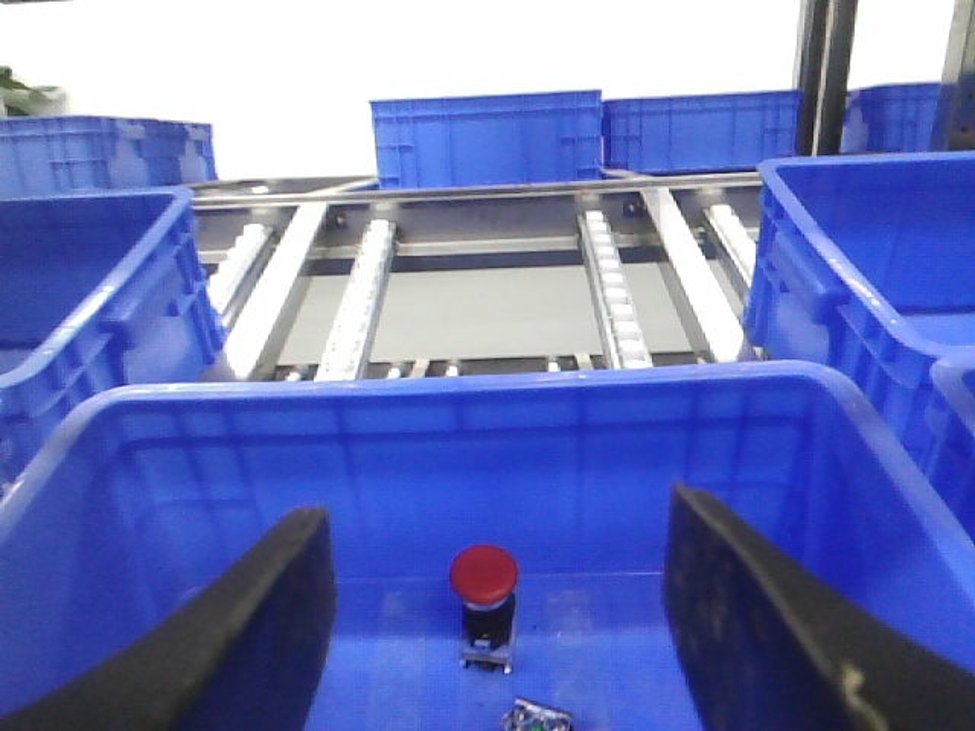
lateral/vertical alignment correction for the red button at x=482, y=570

0.5 centimeters left and 19.3 centimeters down

